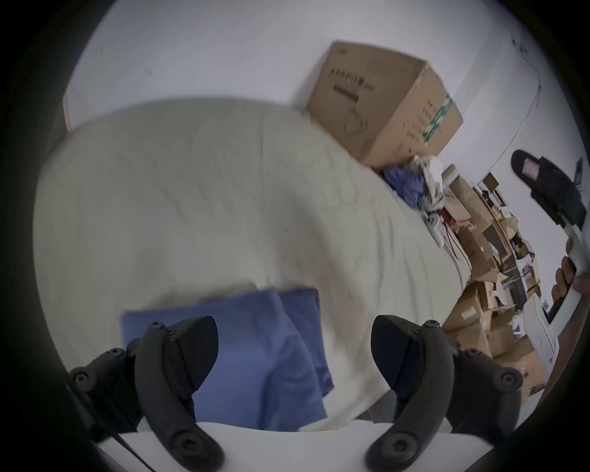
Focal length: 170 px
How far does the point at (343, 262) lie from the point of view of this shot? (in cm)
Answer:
around 30.7 cm
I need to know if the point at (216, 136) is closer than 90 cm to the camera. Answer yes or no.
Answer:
yes
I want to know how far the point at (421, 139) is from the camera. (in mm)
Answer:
around 563 mm
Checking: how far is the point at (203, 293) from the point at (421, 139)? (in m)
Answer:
around 0.927 m
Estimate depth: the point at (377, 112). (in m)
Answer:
around 0.497 m
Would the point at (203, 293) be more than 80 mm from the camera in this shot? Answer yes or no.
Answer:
yes
